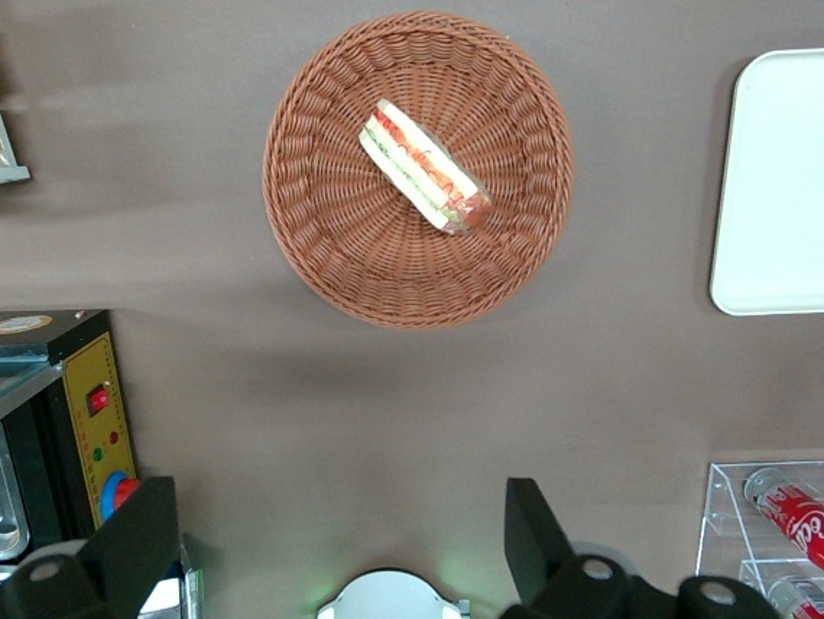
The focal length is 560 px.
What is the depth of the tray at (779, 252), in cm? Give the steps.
Physical size ≈ 26.8 cm
Opposite edges: (778, 51), (778, 313)
Apparent size = 313 - 51 = 262 px
Depth = focal length × physical size / apparent size = 560 × 26.8 / 262 = 57.3 cm
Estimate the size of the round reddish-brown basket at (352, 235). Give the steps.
Physical size ≈ 29.3 cm
Opposite edges: (417, 12), (417, 327)
Apparent size = 327 - 12 = 315 px
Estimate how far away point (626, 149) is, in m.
0.572
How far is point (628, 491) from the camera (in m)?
0.685
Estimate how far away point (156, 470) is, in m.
0.693
